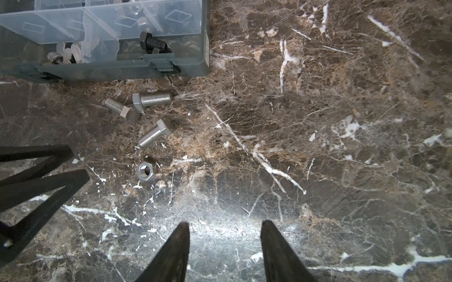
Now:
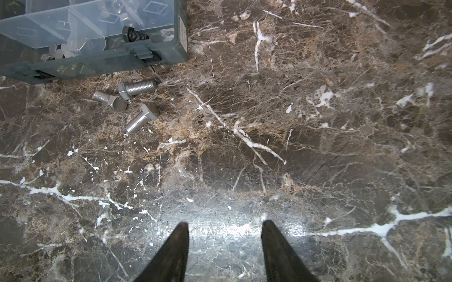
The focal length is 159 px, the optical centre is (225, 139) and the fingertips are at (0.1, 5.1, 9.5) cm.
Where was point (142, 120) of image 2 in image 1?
[156, 135]
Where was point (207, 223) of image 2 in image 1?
[220, 248]
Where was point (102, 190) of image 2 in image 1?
[109, 203]
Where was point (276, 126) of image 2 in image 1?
[298, 153]
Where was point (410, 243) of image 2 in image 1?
out of view
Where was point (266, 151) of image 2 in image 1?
[286, 178]
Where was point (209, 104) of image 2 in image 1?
[228, 123]
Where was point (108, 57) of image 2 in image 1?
[125, 67]
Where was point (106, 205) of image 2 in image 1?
[113, 219]
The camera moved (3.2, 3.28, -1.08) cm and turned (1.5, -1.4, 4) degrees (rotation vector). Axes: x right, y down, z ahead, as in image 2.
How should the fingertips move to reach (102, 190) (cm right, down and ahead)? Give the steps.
Same point in image 1: (109, 203)
Lens distortion: small
With the camera's turn undone = (109, 203) rotated by (-1.5, 1.4, -4) degrees = (118, 215)
Shift in y = 215 − 190 = 25 px
Pixels from centre = 215 − 139 = 76 px
Depth = (focal length × move down − pixels from centre × move ahead) ÷ shift = (159 × 3.28 − 76 × (-1.08)) ÷ 25 = (521.52 − (-82.08)) ÷ 25 = 603.6 ÷ 25 = 24.1 cm
Right of the camera ≈ -18.6 cm
Down from the camera ≈ 7.2 cm
Offset = (right, down, depth) − fingertips = (-18.6, 7.2, 24.1) − (0.1, 5.1, 9.5) = (-18.7, 2.1, 14.6) cm
Between the fingers? no
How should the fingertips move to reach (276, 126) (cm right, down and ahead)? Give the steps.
Same point in image 1: (298, 153)
Lens distortion: small
With the camera's turn undone = (298, 153) rotated by (-1.5, 1.4, -4) degrees = (304, 152)
Shift in x = 304 − 276 = 28 px
Pixels from centre = 304 − 225 = 79 px
Depth = (focal length × move right − pixels from centre × move ahead) ÷ shift = (159 × 3.2 − 79 × (-1.08)) ÷ 28 = (508.8 − (-85.32)) ÷ 28 = 594.12 ÷ 28 = 21.2 cm
Right of the camera = (x − centre x) × depth ÷ focal length = (276 − 225) × 21.2 ÷ 159 = 6.8 cm
Down from the camera = (y − centre y) × depth ÷ focal length = (126 − 139) × 21.2 ÷ 159 = -1.7 cm
Offset = (right, down, depth) − fingertips = (6.8, -1.7, 21.2) − (0.1, 5.1, 9.5) = (6.7, -6.8, 11.7) cm
Between the fingers? no
